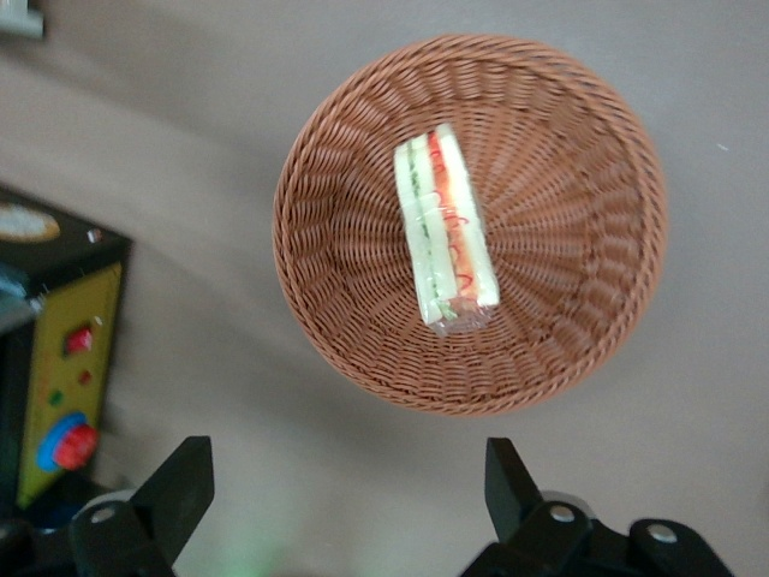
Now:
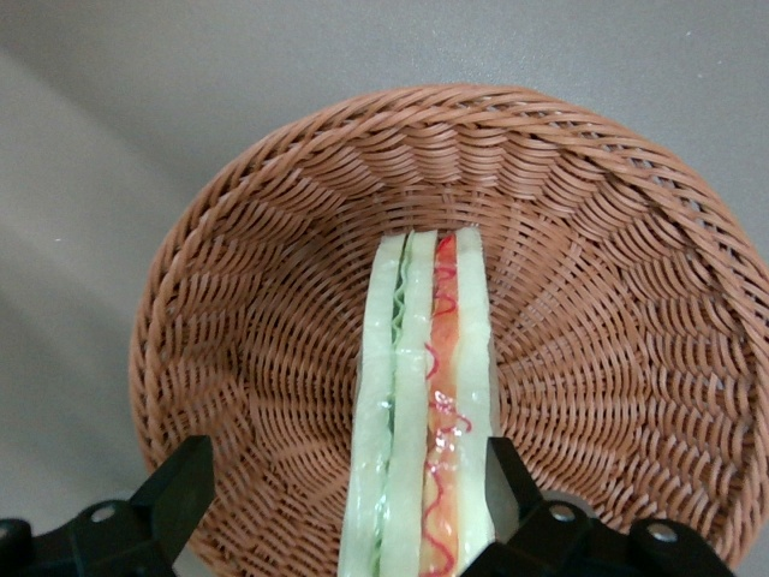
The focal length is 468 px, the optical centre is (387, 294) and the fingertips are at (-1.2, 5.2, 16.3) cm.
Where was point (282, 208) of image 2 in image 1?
[335, 149]
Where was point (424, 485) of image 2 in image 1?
[450, 255]
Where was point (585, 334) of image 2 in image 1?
[536, 168]
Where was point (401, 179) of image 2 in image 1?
[397, 110]
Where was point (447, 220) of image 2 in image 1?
[431, 125]
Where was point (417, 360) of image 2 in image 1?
[430, 198]
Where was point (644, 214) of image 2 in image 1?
[539, 81]
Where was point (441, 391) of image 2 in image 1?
[447, 209]
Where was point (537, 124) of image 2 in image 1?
[457, 51]
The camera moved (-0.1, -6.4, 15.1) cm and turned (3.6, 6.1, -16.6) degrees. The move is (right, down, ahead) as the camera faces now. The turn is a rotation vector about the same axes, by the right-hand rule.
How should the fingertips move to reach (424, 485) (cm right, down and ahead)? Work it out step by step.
Same point in image 1: (450, 255)
Lens distortion: small
Without the rotation = (450, 255) rotated by (-3.6, -6.1, 16.6) degrees = (405, 297)
Shift in y = 297 - 485 = -188 px
Pixels from centre = 297 - 294 = 3 px
Depth = (focal length * move down - pixels from centre * move ahead) / shift = (468 * (-6.4) - 3 * 15.1) / (-188) = (-2995.2 - 45.3) / (-188) = -3040.5 / (-188) = 16.2 cm
Right of the camera = (x - centre x) * depth / focal length = (424 - 387) * 16.2 / 468 = 1.3 cm
Down from the camera = (y - centre y) * depth / focal length = (485 - 294) * 16.2 / 468 = 6.6 cm
From the fingertips = (right, down, depth) - fingertips = (1.3, 6.6, 16.2) - (-1.2, 5.2, 16.3) = (2.5, 1.4, -0.1) cm
Between the fingers? maybe
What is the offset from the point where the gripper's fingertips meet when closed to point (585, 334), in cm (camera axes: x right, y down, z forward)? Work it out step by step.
Same point in image 1: (536, 168)
Lens distortion: small
Without the rotation = (536, 168) rotated by (-3.6, -6.1, 16.6) degrees = (506, 241)
Shift in y = 241 - 334 = -93 px
Pixels from centre = 241 - 294 = -53 px
Depth = (focal length * move down - pixels from centre * move ahead) / shift = (468 * (-6.4) - (-53) * 15.1) / (-93) = (-2995.2 - (-800.3)) / (-93) = -2194.9 / (-93) = 23.6 cm
Right of the camera = (x - centre x) * depth / focal length = (585 - 387) * 23.6 / 468 = 10.0 cm
Down from the camera = (y - centre y) * depth / focal length = (334 - 294) * 23.6 / 468 = 2.0 cm
From the fingertips = (right, down, depth) - fingertips = (10.0, 2.0, 23.6) - (-1.2, 5.2, 16.3) = (11.2, -3.2, 7.3) cm
Between the fingers? no
